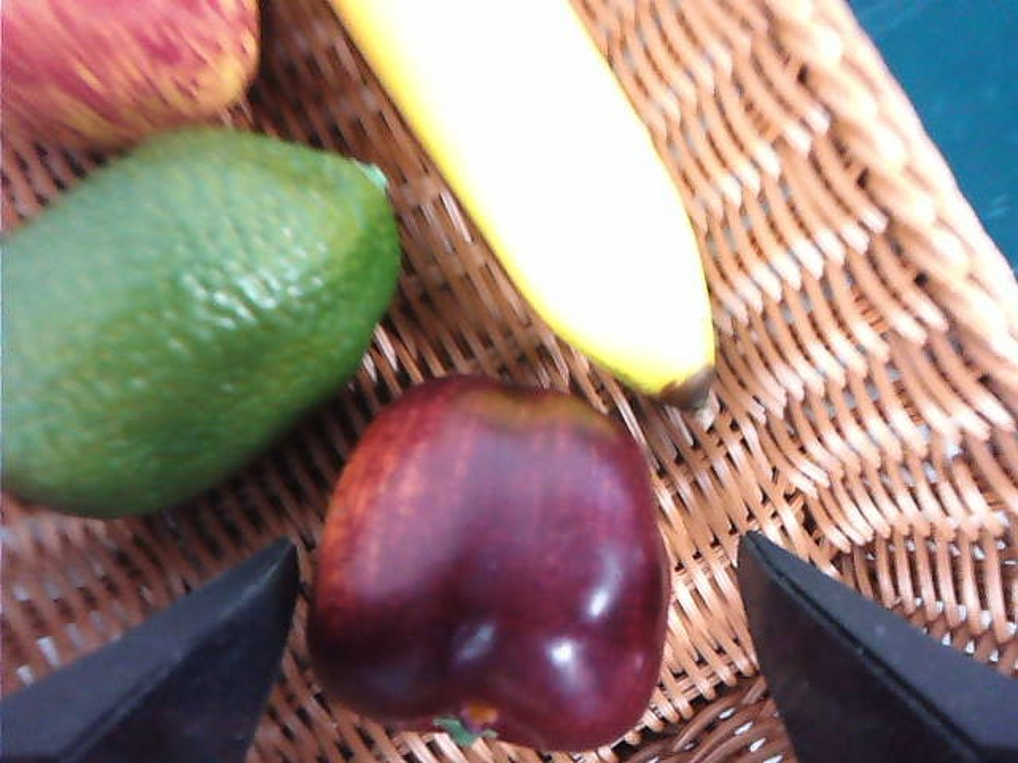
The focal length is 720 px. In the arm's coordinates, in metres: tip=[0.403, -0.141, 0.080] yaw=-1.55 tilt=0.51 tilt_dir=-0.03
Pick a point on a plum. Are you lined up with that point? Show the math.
Plum: at (493, 565)
Spot straight below the gripper: (526, 555)
Error right in the image ~ -0.006 m
Error up in the image ~ 0.000 m
Image right, in the arm's axes = (cos(yaw), sin(yaw)) = (cos(-1.55), sin(-1.55)) = (0.021, -1.000)
Image up, in the arm's axes = (-sin(yaw), cos(yaw)) = (1.000, 0.021)
Move = error right * image right + error up * image up = -0.006 * (0.021, -1.000) + 0.000 * (1.000, 0.021) = (0.000, 0.006) m
Target = tip + move = (0.403, -0.141) + (0.000, 0.006) = (0.403, -0.135) m
Distance to move = sqrt(0.000**2 + 0.006**2) = 0.006 m
Lined up (within 0.02 m)? 0.006 < 0.02, so yes
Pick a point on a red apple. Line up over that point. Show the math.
Red apple: at (112, 56)
Spot straight below the gripper: (526, 555)
Error right in the image ~ -0.068 m
Error up in the image ~ 0.082 m
Image right, in the arm's axes = (cos(yaw), sin(yaw)) = (cos(-1.55), sin(-1.55)) = (0.021, -1.000)
Image up, in the arm's axes = (-sin(yaw), cos(yaw)) = (1.000, 0.021)
Move = error right * image right + error up * image up = -0.068 * (0.021, -1.000) + 0.082 * (1.000, 0.021) = (0.081, 0.070) m
Target = tip + move = (0.403, -0.141) + (0.081, 0.070) = (0.484, -0.071) m
Distance to move = sqrt(0.081**2 + 0.070**2) = 0.107 m
Lined up before the move (within 0.02 m)? 0.107 >= 0.02, so no
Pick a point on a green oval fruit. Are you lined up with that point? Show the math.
Green oval fruit: at (175, 318)
Spot straight below the gripper: (526, 555)
Error right in the image ~ -0.055 m
Error up in the image ~ 0.038 m
Image right, in the arm's axes = (cos(yaw), sin(yaw)) = (cos(-1.55), sin(-1.55)) = (0.021, -1.000)
Image up, in the arm's axes = (-sin(yaw), cos(yaw)) = (1.000, 0.021)
Move = error right * image right + error up * image up = -0.055 * (0.021, -1.000) + 0.038 * (1.000, 0.021) = (0.037, 0.056) m
Target = tip + move = (0.403, -0.141) + (0.037, 0.056) = (0.440, -0.085) m
Distance to move = sqrt(0.037**2 + 0.056**2) = 0.067 m
Lined up (within 0.02 m)? 0.067 >= 0.02, so no
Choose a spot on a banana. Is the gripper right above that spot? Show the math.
Banana: at (541, 191)
Spot straight below the gripper: (526, 555)
Error right in the image ~ 0.003 m
Error up in the image ~ 0.065 m
Image right, in the arm's axes = (cos(yaw), sin(yaw)) = (cos(-1.55), sin(-1.55)) = (0.021, -1.000)
Image up, in the arm's axes = (-sin(yaw), cos(yaw)) = (1.000, 0.021)
Move = error right * image right + error up * image up = 0.003 * (0.021, -1.000) + 0.065 * (1.000, 0.021) = (0.065, -0.002) m
Target = tip + move = (0.403, -0.141) + (0.065, -0.002) = (0.468, -0.143) m
Distance to move = sqrt(0.065**2 + (-0.002)**2) = 0.065 m
Lined up (within 0.02 m)? 0.065 >= 0.02, so no
